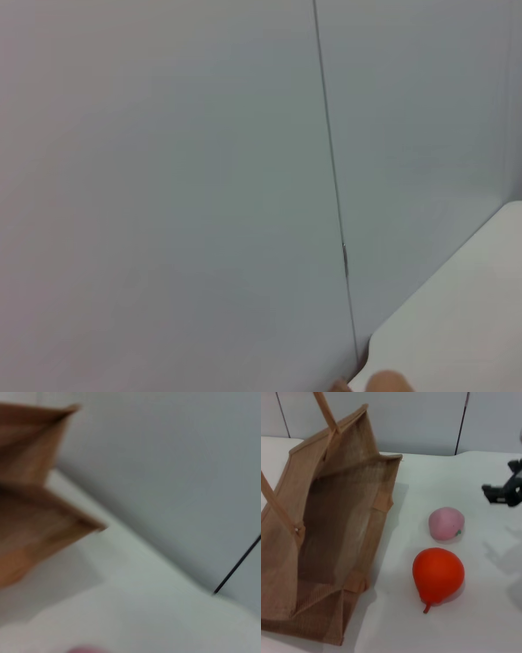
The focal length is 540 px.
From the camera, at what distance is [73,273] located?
35.9 centimetres

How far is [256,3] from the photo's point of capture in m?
0.408

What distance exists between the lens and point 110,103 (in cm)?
34.7

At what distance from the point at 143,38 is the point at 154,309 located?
0.201 m

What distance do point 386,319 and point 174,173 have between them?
395mm

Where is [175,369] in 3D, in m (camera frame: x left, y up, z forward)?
(0.071, -0.145, 0.447)

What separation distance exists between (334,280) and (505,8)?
414mm

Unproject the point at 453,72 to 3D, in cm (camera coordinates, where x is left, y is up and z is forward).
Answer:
(-22.6, 14.6, 63.9)

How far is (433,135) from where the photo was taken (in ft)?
2.117

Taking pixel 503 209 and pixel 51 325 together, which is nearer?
pixel 51 325

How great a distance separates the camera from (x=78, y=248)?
14.06 inches

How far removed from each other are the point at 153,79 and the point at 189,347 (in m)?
0.224

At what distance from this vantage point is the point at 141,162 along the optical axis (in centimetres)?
37.4

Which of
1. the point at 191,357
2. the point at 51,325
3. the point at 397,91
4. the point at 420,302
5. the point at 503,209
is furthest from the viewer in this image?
the point at 503,209

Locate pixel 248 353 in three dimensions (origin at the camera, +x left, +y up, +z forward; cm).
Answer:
(1.1, -14.9, 50.9)

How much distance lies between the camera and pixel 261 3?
41.2 centimetres

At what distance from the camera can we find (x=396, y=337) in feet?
2.131

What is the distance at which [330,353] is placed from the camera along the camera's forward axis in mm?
609

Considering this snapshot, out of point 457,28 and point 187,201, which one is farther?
point 457,28

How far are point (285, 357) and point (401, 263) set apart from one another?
207mm

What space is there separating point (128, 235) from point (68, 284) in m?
0.051

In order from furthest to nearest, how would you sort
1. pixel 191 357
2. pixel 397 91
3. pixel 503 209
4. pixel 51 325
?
pixel 503 209
pixel 397 91
pixel 191 357
pixel 51 325

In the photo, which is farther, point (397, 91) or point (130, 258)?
point (397, 91)
